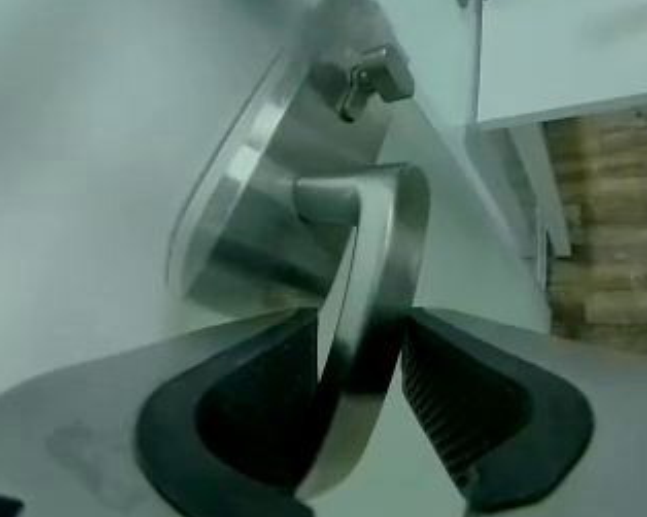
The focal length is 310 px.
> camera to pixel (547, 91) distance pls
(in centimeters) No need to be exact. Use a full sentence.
From the viewpoint of this photo, pixel (547, 91) is 31 centimetres away.
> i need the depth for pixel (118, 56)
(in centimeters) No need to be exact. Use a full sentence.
From where the picture was taken, pixel (118, 56) is about 11 centimetres away.
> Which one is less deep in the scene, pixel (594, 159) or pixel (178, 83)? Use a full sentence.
Looking at pixel (594, 159) and pixel (178, 83), what sits nearer the lens is pixel (178, 83).
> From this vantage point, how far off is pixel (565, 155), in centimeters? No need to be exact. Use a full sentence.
Pixel (565, 155) has a depth from the camera of 87 centimetres.
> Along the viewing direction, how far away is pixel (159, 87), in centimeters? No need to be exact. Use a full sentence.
The depth of pixel (159, 87) is 13 centimetres.
